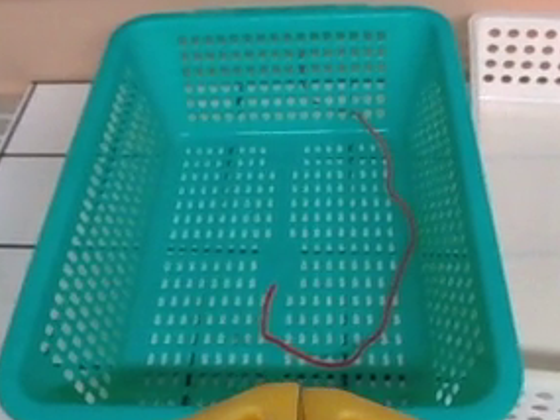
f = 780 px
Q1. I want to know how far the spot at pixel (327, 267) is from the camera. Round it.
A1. 56 cm

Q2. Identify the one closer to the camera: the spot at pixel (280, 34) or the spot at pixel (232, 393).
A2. The spot at pixel (232, 393)

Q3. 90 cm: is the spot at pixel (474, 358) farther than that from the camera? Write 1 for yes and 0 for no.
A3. 0

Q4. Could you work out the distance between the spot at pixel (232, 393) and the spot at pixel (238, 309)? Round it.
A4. 6 cm

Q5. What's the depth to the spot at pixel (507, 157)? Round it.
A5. 62 cm

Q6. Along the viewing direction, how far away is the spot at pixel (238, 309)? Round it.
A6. 54 cm

